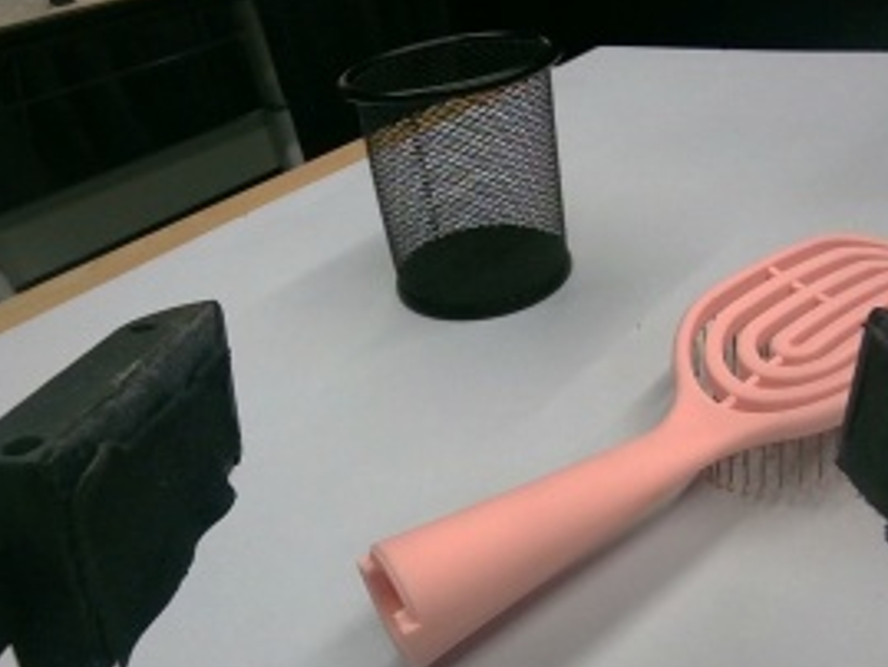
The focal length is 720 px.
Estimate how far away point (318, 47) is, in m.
1.833
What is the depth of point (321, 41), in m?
1.837
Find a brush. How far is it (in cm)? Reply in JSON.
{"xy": [774, 328], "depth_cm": 22.1}
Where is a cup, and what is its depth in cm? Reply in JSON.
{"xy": [450, 94], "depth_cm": 25.6}
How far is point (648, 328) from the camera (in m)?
0.288
